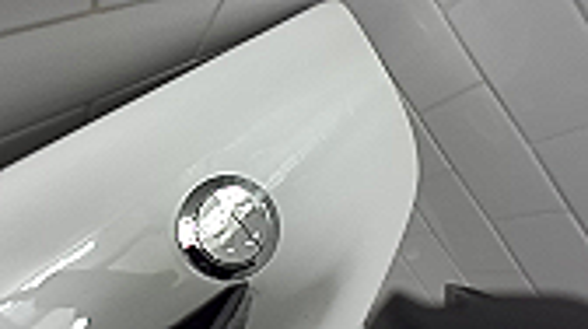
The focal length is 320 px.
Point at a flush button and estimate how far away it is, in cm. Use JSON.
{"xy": [229, 225], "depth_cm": 18.4}
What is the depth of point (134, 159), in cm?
16.9
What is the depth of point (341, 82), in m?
0.27
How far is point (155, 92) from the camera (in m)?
0.19
